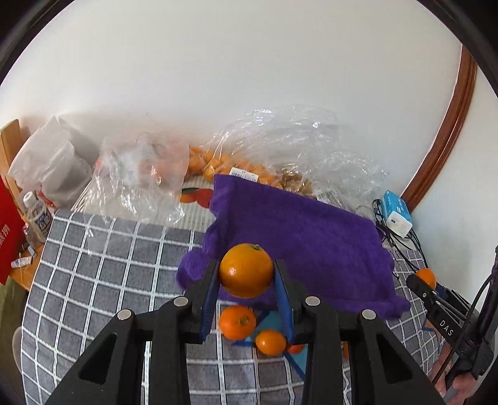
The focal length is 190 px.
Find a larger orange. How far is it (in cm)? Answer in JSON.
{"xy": [246, 267], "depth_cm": 10.3}
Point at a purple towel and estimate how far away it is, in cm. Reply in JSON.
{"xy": [329, 248], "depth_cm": 32.9}
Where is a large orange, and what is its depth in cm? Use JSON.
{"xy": [237, 321], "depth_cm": 18.2}
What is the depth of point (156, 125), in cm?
37.6
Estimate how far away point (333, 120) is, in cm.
38.4
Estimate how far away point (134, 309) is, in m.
0.184
